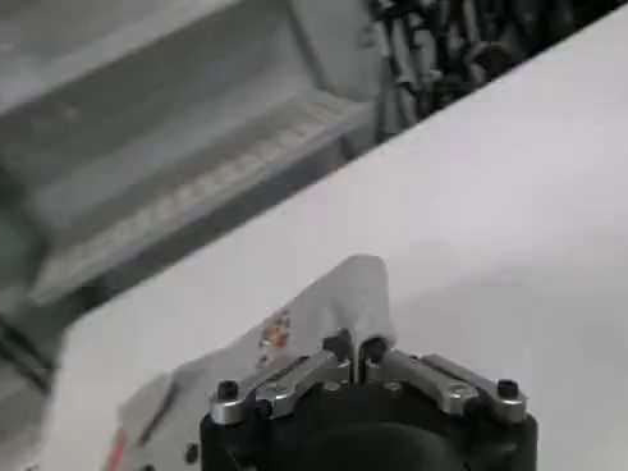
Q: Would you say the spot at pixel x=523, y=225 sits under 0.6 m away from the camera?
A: Yes
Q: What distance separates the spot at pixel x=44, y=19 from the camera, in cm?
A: 107 cm
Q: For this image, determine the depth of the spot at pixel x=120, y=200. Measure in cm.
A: 120 cm
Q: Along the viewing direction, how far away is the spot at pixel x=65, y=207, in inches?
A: 48 in
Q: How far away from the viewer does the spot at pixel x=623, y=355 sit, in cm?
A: 28 cm
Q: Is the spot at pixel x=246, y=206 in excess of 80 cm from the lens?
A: Yes
